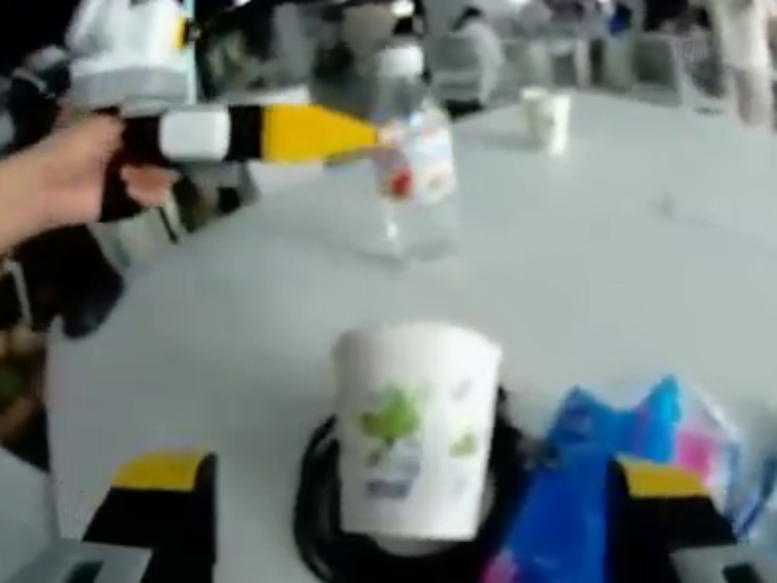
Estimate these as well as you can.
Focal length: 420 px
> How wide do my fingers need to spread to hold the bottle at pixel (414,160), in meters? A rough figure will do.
~0.06 m
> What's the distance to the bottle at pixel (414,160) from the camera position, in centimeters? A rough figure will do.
~29 cm
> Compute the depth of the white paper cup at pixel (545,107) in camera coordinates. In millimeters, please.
~522 mm
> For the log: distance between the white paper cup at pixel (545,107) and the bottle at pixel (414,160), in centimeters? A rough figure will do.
~34 cm
